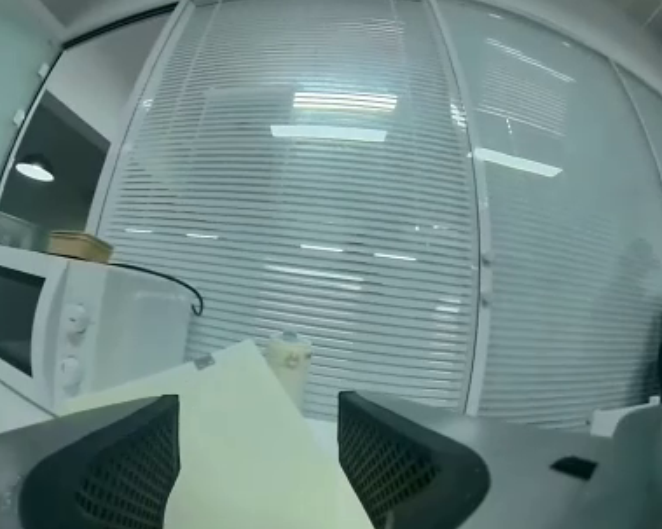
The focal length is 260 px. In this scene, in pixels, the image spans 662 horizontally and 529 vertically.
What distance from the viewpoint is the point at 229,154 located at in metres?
0.687

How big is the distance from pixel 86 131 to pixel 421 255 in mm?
1918

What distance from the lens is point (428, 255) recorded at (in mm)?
666

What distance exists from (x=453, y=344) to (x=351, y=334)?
9.85 inches

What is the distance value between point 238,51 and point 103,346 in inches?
41.11

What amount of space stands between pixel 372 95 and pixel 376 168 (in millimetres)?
268

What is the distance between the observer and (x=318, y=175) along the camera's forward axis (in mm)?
690

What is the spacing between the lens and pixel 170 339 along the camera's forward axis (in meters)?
0.441

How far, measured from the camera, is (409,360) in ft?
2.020

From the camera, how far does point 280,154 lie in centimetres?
69.6

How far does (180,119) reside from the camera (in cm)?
70.2

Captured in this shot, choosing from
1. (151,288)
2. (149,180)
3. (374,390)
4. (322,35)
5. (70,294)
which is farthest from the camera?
(322,35)

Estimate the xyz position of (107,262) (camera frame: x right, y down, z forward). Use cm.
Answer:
(-52.8, -0.6, 48.3)

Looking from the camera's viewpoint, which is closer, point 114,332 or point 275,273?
point 114,332

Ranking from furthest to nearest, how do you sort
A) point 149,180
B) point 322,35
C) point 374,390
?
1. point 322,35
2. point 149,180
3. point 374,390

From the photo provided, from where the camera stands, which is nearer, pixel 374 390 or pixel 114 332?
pixel 114 332

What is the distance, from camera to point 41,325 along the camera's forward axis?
0.703 feet

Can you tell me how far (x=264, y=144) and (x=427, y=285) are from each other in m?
0.575

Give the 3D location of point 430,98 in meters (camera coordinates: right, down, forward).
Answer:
(0.331, -0.509, 0.758)

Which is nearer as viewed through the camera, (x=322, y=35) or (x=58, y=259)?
(x=58, y=259)

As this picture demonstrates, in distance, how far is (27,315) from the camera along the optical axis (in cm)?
22.1

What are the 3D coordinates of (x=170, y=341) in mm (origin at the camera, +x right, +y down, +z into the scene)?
(-310, 156, 441)

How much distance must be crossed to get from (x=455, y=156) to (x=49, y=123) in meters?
1.968
